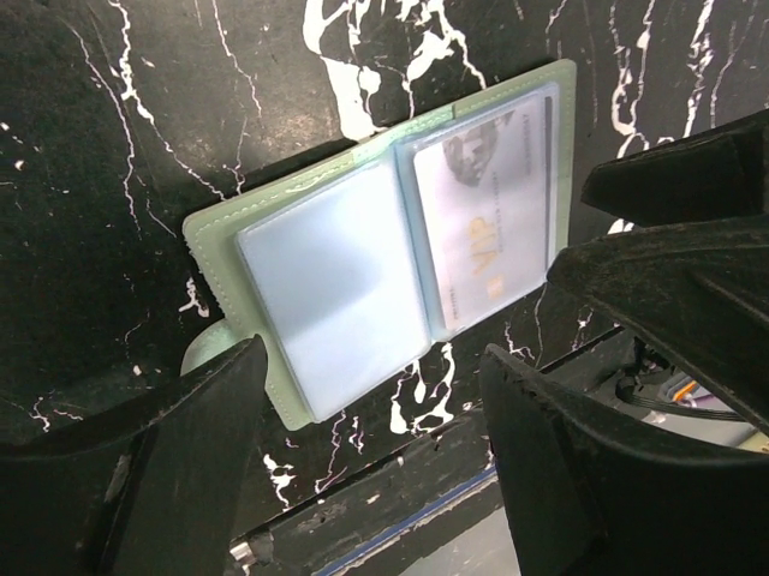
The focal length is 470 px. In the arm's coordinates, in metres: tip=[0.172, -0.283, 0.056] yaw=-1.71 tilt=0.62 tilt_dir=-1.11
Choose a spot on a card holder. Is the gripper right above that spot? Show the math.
Card holder: at (361, 258)
Spot straight below the gripper: (329, 305)
Gap right in the image ≈ 0.014 m
Gap up in the image ≈ 0.016 m
Image right, in the arm's axes = (cos(yaw), sin(yaw)) = (cos(-1.71), sin(-1.71)) = (-0.139, -0.990)
Image up, in the arm's axes = (-sin(yaw), cos(yaw)) = (0.990, -0.139)
Move = gap right · image right + gap up · image up = 0.014 · (-0.139, -0.990) + 0.016 · (0.990, -0.139) = (0.014, -0.016) m
Target = tip + move = (0.172, -0.283) + (0.014, -0.016) = (0.186, -0.299) m
Length of the move = √(0.014² + (-0.016)²) = 0.021 m
Lined up (within 0.02 m)? 0.021 ≥ 0.02, so no
